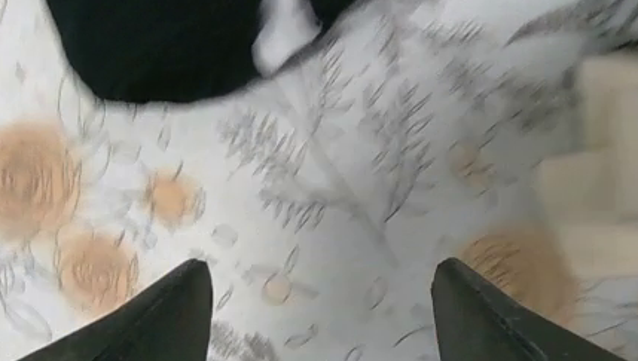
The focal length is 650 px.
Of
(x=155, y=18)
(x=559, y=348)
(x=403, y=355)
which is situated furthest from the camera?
(x=403, y=355)

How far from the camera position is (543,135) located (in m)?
0.211

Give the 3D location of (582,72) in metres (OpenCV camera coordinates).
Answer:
(0.078, -0.032, 0.190)

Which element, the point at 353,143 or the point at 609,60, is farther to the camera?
the point at 353,143

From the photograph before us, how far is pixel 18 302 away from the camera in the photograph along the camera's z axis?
0.229 metres

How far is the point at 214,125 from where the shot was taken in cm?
22.2

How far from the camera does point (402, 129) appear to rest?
216 mm

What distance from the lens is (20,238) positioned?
229 mm

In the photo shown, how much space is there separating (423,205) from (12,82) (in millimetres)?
151

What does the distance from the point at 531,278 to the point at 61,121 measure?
17.1cm

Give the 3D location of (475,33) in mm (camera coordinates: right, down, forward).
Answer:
(52, -49, 214)

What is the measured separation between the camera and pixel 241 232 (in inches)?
8.72

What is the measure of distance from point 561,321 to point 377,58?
0.107 meters

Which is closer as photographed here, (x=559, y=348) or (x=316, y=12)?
(x=559, y=348)

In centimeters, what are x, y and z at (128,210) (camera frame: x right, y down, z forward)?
(-6.6, 1.0, 22.5)

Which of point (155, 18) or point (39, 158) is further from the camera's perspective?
point (39, 158)

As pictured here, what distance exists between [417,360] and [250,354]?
0.057 metres

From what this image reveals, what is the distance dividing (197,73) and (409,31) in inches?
2.84

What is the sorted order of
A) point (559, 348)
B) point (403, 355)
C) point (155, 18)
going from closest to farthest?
point (559, 348) → point (155, 18) → point (403, 355)

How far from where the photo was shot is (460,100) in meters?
0.214

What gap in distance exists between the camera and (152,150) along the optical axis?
224mm

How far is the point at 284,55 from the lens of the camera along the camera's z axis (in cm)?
20.5

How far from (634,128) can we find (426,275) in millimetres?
82
